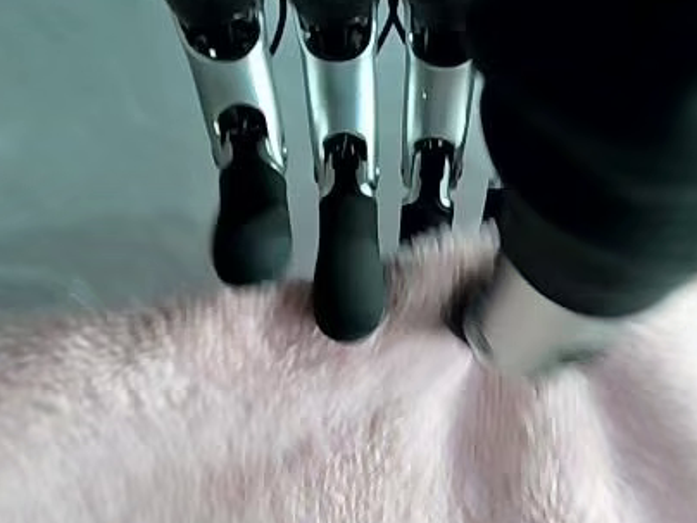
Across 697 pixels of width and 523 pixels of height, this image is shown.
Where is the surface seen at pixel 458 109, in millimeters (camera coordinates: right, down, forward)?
(27, -37, 132)

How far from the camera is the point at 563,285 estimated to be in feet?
0.311

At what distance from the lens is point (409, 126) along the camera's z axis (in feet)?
0.446

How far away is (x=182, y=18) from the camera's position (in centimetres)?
11.8

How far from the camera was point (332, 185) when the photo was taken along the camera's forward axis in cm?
13.4

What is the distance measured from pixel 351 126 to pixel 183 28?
0.041 meters

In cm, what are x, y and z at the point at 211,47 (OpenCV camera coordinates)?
(-2.9, -4.7, 12.5)

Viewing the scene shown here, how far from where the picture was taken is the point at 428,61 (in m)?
0.128

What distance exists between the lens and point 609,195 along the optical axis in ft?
0.219

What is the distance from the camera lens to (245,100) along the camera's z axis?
5.31 inches

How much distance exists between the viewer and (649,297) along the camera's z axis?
89 millimetres

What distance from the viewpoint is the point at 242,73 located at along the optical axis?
0.130 m

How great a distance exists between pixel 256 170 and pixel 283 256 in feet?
0.074

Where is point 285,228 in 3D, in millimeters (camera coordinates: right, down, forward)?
(-15, -8, 135)
